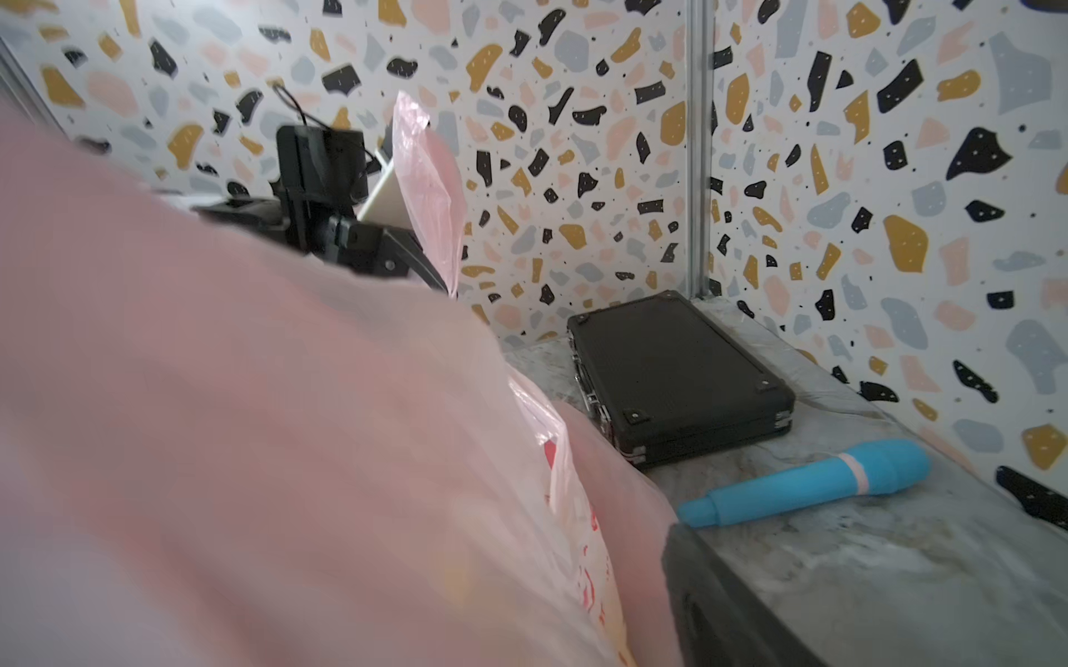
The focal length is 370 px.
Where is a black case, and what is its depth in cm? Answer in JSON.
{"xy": [680, 397], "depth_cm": 44.7}
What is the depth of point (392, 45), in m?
0.59
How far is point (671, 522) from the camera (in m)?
0.33
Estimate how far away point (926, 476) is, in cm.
34.6
